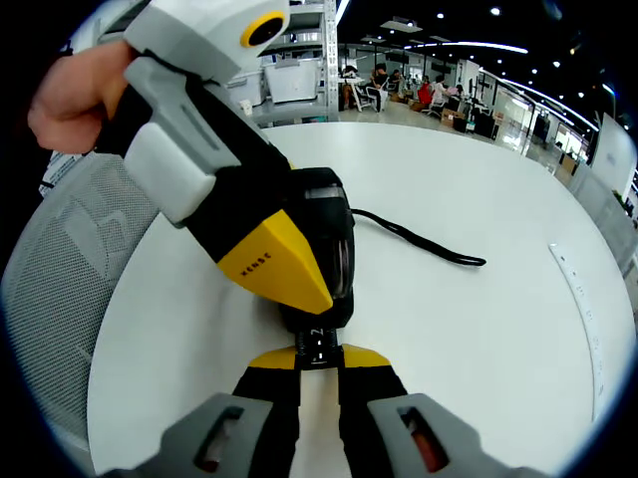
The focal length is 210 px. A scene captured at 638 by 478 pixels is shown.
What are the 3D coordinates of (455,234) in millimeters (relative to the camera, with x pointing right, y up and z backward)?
(142, 13, -194)

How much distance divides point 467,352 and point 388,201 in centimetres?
17.9

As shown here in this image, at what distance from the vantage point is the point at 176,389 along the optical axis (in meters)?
0.098

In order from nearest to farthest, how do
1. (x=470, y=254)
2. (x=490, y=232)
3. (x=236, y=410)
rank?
(x=236, y=410), (x=470, y=254), (x=490, y=232)

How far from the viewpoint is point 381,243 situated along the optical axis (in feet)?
0.620

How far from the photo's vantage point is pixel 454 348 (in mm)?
118

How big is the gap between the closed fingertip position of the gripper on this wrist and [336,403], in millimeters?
42

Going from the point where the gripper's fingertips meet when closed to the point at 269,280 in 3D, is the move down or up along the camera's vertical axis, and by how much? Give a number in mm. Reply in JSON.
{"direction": "up", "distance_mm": 50}

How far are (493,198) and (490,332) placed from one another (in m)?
0.235

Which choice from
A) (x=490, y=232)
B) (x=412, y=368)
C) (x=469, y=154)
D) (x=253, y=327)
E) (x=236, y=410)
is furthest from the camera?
(x=469, y=154)

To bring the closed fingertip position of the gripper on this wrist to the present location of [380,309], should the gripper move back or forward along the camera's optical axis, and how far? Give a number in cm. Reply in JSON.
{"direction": "forward", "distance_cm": 2.0}

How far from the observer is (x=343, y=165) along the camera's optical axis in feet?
0.970

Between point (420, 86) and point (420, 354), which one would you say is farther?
point (420, 86)

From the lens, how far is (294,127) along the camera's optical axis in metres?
0.453

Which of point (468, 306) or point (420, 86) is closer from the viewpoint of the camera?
point (468, 306)

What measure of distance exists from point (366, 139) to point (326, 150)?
103mm

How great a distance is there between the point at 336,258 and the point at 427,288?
98mm

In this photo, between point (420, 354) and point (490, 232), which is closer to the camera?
point (420, 354)

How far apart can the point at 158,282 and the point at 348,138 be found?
39.9 centimetres

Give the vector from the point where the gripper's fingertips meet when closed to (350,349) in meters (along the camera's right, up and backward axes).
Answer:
(0.010, 0.009, 0.027)

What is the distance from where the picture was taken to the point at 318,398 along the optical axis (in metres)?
0.104

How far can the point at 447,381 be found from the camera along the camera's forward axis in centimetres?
10.2

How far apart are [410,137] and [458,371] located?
461 mm

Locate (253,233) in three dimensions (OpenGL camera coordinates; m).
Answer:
(-0.021, 0.004, -0.061)

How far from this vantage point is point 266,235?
0.205ft

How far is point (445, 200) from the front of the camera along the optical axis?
236 millimetres

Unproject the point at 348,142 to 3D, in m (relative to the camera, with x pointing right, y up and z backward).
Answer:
(0.049, 0.197, -0.365)
